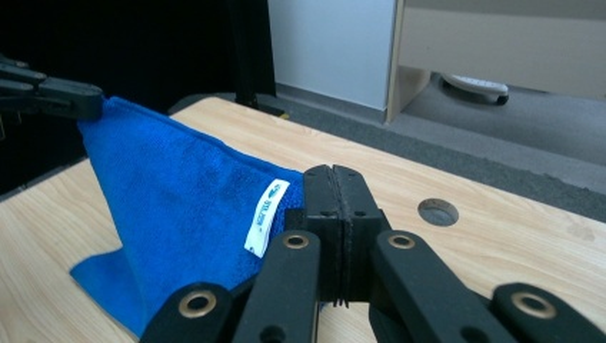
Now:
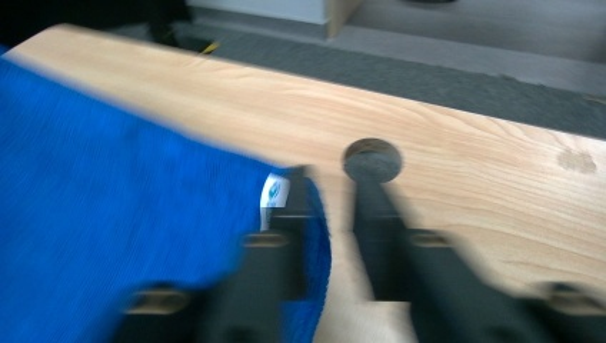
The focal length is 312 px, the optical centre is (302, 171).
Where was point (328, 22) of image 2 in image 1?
[386, 108]
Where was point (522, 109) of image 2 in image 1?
[566, 208]
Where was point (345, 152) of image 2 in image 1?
[419, 204]
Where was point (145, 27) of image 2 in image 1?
[235, 95]
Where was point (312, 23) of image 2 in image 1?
[373, 108]
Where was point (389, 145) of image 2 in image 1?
[449, 204]
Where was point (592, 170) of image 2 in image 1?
[591, 239]
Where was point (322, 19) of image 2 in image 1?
[383, 106]
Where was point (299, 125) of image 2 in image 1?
[387, 183]
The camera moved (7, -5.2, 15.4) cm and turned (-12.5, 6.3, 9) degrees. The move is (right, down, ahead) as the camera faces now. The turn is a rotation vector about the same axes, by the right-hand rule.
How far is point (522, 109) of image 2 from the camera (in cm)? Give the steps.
Match in image 1: (566, 208)
Lens distortion: small
With the camera's turn undone = (566, 208) rotated by (12.5, -6.3, -9) degrees = (512, 103)
Parallax in x = 512 - 522 = -10 px
Pixels from centre = 512 - 302 = 210 px
Depth = (focal length * move right - pixels from centre * move ahead) / parallax = (312 * 7 - 210 * 15.4) / (-10) = (2184 - 3234) / (-10) = -1050 / (-10) = 105.0 cm
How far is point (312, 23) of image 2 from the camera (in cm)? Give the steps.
Match in image 1: (373, 108)
Lens distortion: small
With the camera's turn undone = (373, 108) rotated by (12.5, -6.3, -9) degrees = (325, 26)
Parallax in x = 325 - 312 = 13 px
Pixels from centre = 325 - 302 = 23 px
Depth = (focal length * move right - pixels from centre * move ahead) / parallax = (312 * 7 - 23 * 15.4) / 13 = (2184 - 354.2) / 13 = 1829.8 / 13 = 140.8 cm
